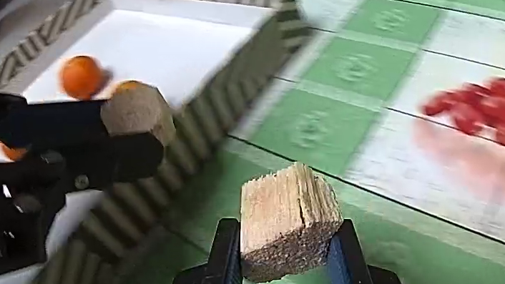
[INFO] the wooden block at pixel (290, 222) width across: 1.0 inches.
